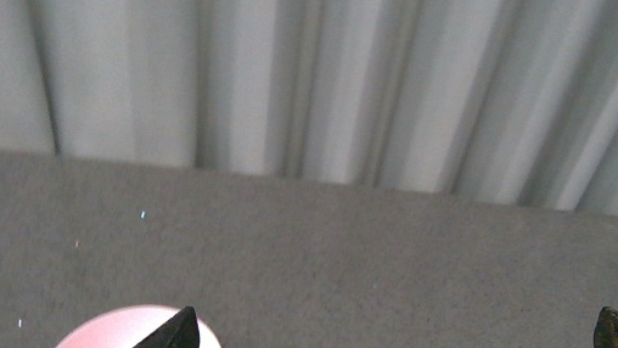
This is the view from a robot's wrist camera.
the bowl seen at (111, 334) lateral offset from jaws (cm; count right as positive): -19.1
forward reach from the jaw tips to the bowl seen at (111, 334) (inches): 7.9
